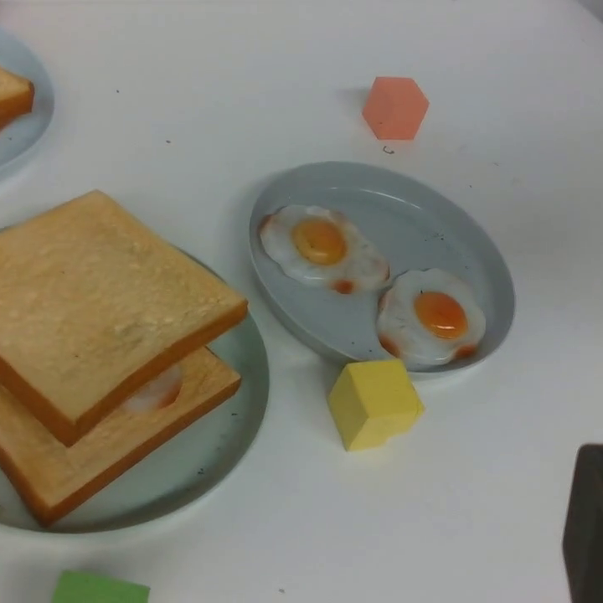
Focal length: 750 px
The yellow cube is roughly 5 cm across.
